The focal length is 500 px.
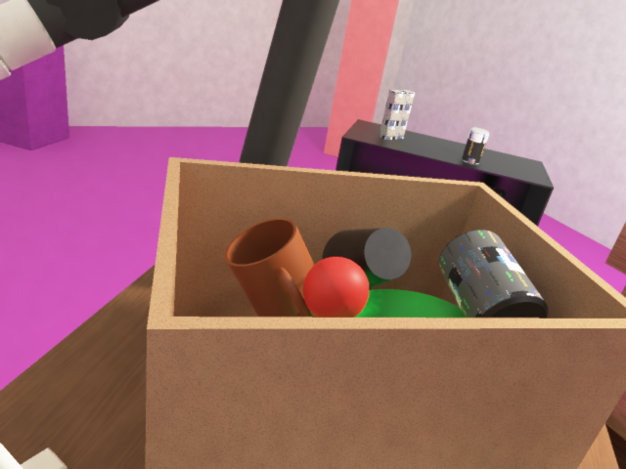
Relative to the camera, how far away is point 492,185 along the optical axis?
2.110 meters

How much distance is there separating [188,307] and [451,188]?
0.373 metres

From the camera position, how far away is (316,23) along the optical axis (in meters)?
0.579

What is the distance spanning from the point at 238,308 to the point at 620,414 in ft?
4.004

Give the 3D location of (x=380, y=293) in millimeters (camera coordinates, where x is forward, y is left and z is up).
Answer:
(621, -84, -73)

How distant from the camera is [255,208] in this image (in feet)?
1.974

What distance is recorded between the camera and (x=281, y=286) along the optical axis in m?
0.503

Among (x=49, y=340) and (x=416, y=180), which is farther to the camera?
(x=49, y=340)

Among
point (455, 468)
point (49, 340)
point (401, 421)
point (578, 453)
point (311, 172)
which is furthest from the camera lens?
point (49, 340)

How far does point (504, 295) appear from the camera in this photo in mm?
471

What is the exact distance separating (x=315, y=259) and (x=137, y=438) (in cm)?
29.2

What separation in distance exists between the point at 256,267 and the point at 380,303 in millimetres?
190

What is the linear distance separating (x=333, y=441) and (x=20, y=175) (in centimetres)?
265.4

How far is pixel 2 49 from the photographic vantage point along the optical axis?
59.3 centimetres

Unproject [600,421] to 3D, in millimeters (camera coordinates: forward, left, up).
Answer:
(455, -261, -170)

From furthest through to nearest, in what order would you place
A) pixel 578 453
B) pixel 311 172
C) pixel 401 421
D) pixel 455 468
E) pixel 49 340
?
pixel 49 340
pixel 311 172
pixel 578 453
pixel 455 468
pixel 401 421

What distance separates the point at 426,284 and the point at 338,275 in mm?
297

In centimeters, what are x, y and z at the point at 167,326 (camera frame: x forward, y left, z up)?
(31.2, 9.0, -5.8)

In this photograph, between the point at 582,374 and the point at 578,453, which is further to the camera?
the point at 578,453

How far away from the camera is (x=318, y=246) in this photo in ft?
2.119

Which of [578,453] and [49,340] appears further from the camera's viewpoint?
[49,340]

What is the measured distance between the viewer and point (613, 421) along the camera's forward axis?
1373mm

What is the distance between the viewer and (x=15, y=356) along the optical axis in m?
1.486
